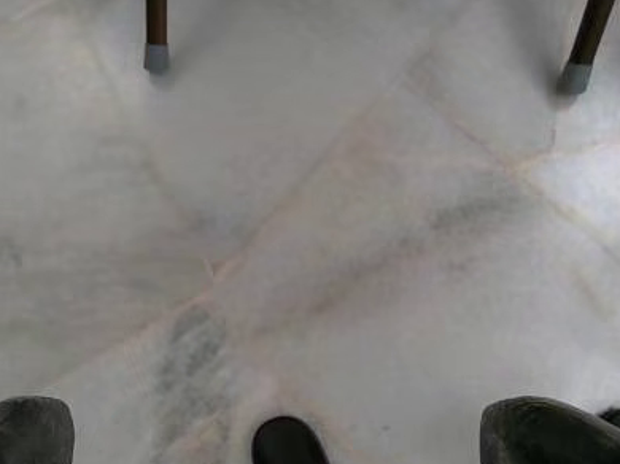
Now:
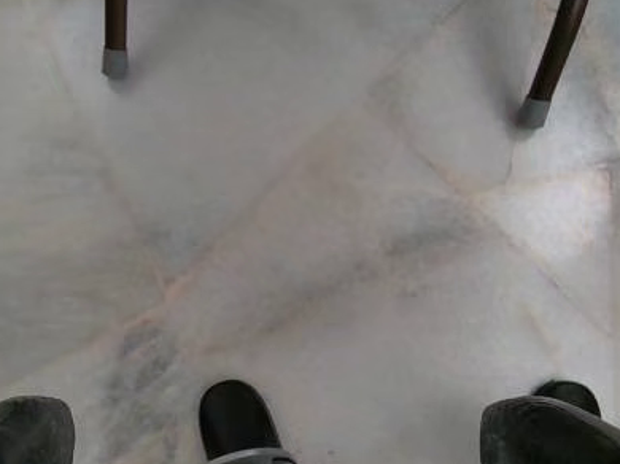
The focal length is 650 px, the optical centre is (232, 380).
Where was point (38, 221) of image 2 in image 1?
[87, 215]
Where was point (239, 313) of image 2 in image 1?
[287, 294]
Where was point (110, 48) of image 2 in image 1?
[151, 44]
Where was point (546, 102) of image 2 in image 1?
[587, 66]
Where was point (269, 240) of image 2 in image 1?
[313, 221]
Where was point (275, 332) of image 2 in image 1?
[324, 311]
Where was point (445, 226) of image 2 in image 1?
[490, 197]
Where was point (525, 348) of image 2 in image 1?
[579, 315]
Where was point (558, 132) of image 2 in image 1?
[601, 96]
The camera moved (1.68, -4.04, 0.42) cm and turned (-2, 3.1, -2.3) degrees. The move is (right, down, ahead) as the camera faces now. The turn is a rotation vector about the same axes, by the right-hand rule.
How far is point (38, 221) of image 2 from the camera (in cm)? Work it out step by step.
Match in image 1: (87, 215)
Lens distortion: small
Without the rotation = (87, 215) rotated by (2, -3.1, 2.3) degrees = (55, 182)
Disparity in y = 182 - 221 = -39 px
Pixels from centre = 182 - 380 = -198 px
Depth = (focal length × move down - pixels from centre × move ahead) / disparity = (650 × (-4.04) - (-198) × 0.42) / (-39) = (-2626 - (-83.16)) / (-39) = -2542.84 / (-39) = 65.2 cm
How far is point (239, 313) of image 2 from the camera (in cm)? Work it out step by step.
Match in image 1: (287, 294)
Lens distortion: small
Without the rotation = (287, 294) rotated by (2, -3.1, 2.3) degrees = (256, 273)
Disparity in y = 273 - 313 = -40 px
Pixels from centre = 273 - 380 = -107 px
Depth = (focal length × move down - pixels from centre × move ahead) / disparity = (650 × (-4.04) - (-107) × 0.42) / (-40) = (-2626 - (-44.94)) / (-40) = -2581.06 / (-40) = 64.5 cm
